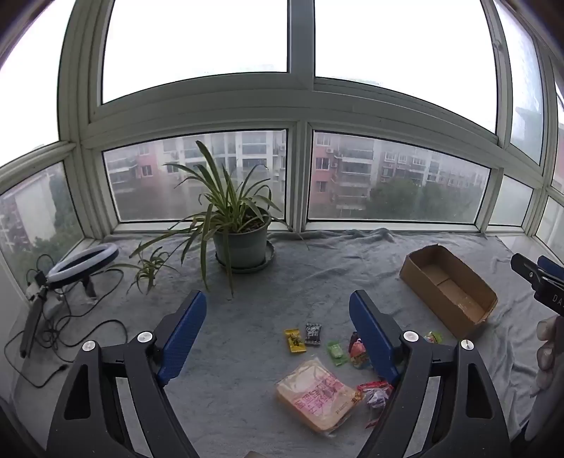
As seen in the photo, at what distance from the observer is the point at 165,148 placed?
0.556m

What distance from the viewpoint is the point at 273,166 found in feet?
1.969

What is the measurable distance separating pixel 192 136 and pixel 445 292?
80.5 centimetres

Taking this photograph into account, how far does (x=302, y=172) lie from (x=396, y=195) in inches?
13.80

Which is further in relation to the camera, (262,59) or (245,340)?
(262,59)

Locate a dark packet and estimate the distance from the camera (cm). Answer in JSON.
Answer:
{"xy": [313, 333], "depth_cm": 35.9}

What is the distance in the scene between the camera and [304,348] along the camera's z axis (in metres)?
0.336

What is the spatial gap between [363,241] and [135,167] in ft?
2.518

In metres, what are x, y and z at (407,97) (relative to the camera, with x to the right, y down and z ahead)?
(0.388, -0.412, 0.466)

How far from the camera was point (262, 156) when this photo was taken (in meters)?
0.583

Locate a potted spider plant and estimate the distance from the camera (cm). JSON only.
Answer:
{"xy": [240, 229], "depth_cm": 48.0}

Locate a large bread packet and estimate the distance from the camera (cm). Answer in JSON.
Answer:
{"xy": [314, 395], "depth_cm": 23.2}

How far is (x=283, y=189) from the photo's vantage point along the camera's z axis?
2.083ft

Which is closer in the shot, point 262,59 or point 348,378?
point 348,378

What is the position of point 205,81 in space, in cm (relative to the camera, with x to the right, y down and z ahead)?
(-17.8, -37.6, 41.3)

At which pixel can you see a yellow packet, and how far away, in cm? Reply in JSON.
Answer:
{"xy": [294, 340], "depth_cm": 34.5}

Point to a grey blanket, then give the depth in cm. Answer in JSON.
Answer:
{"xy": [268, 282], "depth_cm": 48.2}

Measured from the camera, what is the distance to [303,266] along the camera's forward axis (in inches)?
20.94

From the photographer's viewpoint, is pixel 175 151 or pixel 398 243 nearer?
pixel 175 151

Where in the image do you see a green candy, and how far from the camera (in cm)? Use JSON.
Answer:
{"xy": [337, 352], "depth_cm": 32.4}

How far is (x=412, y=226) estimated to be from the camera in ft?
2.240

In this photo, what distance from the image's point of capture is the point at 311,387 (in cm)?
24.4

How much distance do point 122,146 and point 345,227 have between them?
77.1cm
